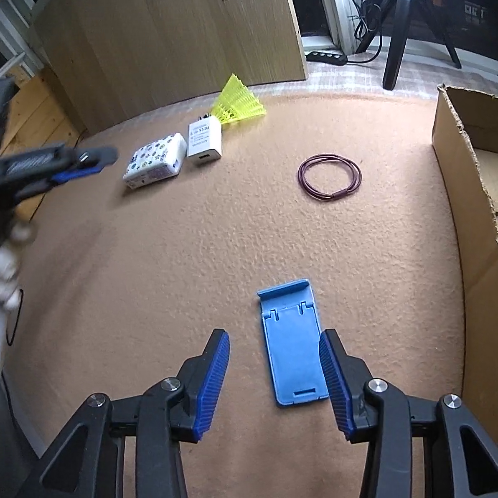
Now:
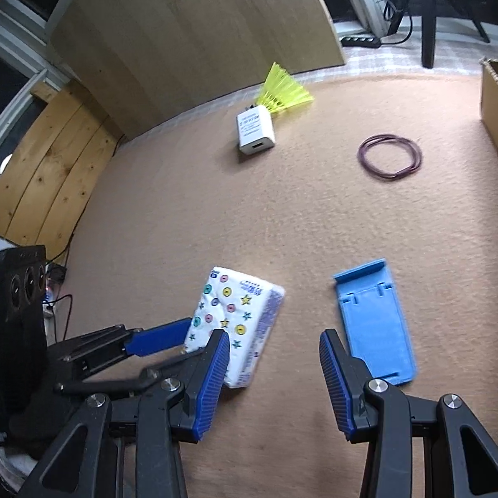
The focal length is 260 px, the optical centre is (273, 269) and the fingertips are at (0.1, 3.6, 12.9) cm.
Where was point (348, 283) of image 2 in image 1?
[271, 300]
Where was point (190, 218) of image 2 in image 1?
[134, 224]
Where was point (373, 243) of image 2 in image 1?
[300, 262]
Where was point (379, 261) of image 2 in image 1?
[303, 281]
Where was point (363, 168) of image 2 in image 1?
[300, 187]
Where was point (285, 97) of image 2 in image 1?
[239, 109]
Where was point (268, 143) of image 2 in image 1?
[214, 155]
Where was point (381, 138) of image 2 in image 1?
[323, 158]
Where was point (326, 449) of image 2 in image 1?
[248, 455]
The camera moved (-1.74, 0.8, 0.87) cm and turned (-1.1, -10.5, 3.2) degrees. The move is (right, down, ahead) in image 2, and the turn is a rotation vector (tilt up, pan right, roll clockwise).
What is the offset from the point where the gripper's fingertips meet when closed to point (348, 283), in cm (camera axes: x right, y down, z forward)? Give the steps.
Match in image 1: (271, 300)
Lens distortion: too large to triangulate
Depth ≈ 16.7 cm
Right of the camera = (x - centre x) · depth / focal length = (348 - 273) · 16.7 / 260 = 4.8 cm
Down from the camera = (y - centre y) · depth / focal length = (283 - 269) · 16.7 / 260 = 0.9 cm
From the fingertips = (right, down, depth) - fingertips = (4.8, 0.9, 16.7) - (0.1, 3.6, 12.9) = (4.7, -2.7, 3.8) cm
Between the fingers? no
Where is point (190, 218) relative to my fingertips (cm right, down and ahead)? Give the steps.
Match in image 1: (134, 224)
Lens distortion: too large to triangulate
Depth ≈ 27.3 cm
Right of the camera ≈ -9.2 cm
Down from the camera ≈ -5.7 cm
From the fingertips = (right, down, depth) - fingertips = (-9.2, -5.7, 27.3) - (0.1, 3.6, 12.9) = (-9.3, -9.3, 14.4) cm
Between the fingers? no
